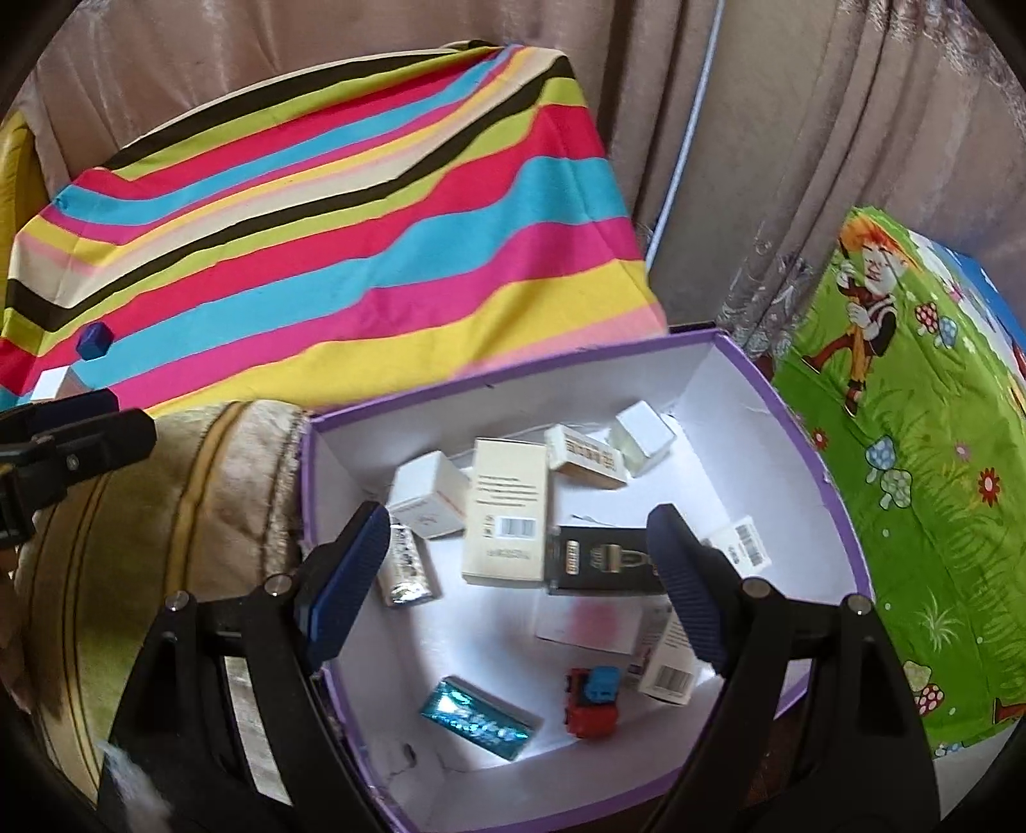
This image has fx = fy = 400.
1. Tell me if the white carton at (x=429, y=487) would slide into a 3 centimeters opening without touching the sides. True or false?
False
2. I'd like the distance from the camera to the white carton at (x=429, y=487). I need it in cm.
About 24.1 centimeters
